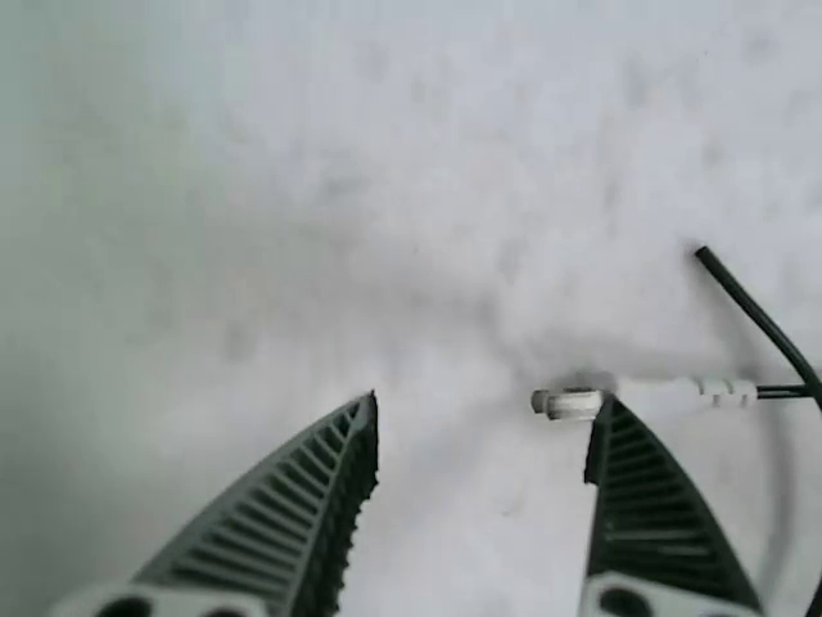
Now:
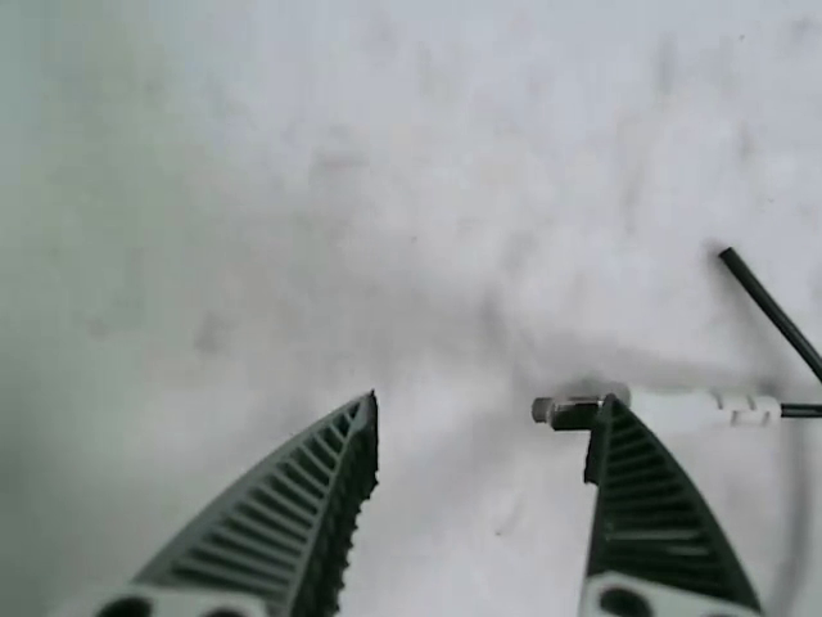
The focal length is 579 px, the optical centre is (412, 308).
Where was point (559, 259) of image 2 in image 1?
[549, 259]
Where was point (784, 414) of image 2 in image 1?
[760, 396]
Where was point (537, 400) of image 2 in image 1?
[536, 392]
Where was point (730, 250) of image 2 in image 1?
[705, 248]
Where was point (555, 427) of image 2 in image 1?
[552, 417]
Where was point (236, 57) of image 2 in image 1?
[239, 78]
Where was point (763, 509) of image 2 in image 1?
[745, 485]
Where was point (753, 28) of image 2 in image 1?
[720, 40]
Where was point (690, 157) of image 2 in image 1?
[666, 161]
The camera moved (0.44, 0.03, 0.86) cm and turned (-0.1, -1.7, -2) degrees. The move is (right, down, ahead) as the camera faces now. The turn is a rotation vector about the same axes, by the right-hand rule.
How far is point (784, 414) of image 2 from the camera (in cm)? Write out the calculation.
Match in image 1: (760, 396)
Lens distortion: small
Corrected for the turn = (760, 396) rotated by (0.1, 1.7, 2) degrees = (780, 409)
Disparity in y = 409 - 414 = -5 px, too small to triangulate
Depth ≈ 13.5 cm
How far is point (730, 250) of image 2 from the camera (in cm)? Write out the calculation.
Match in image 1: (705, 248)
Lens distortion: small
Corrected for the turn = (705, 248) rotated by (0.1, 1.7, 2) degrees = (729, 257)
Disparity in y = 257 - 250 = 7 px, too small to triangulate
Depth ≈ 13.1 cm
